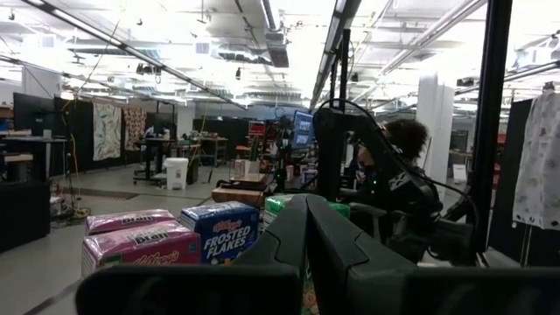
Figure out the depth difference between point 445,107 and the closer cartons at 211,232 3.99m.
What is the depth separation between point 534,143 and point 67,237, the farther of the two? 0.52m.
Is point 231,85 more in the foreground than point 479,36? No.
How far back from point 232,220 is point 138,119 along the optical axis? 5.07m.
Based on this photo, what's the distance between point 479,36 and the cartons at 211,232? 5.10m.
